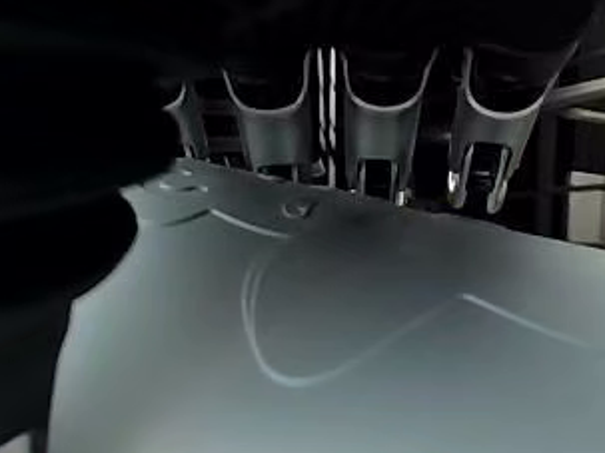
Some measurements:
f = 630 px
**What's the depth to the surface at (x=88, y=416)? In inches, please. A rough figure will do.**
4 inches.

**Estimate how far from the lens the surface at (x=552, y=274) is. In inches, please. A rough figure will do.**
4 inches.

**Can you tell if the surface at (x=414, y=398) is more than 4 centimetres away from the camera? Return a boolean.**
True

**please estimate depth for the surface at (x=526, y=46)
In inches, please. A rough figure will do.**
3 inches.

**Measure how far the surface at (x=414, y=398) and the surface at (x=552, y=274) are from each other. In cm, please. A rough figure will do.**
3 centimetres.

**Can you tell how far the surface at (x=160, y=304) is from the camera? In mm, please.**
101 millimetres.

